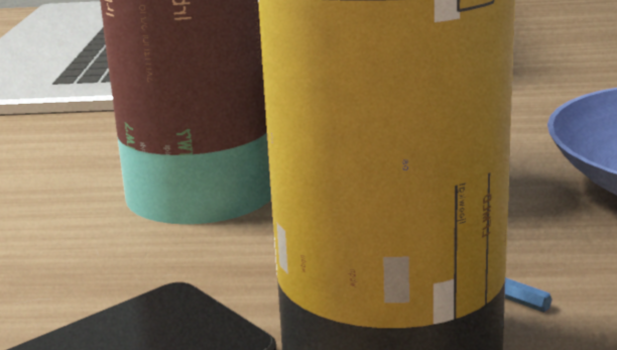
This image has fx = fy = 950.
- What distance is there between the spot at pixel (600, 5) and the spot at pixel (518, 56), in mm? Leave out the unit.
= 194
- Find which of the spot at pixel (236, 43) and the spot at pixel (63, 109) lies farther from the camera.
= spot at pixel (63, 109)
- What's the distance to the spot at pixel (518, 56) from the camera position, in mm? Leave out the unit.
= 770
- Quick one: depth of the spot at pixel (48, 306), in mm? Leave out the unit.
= 435
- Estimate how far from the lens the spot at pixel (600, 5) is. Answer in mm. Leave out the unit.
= 916
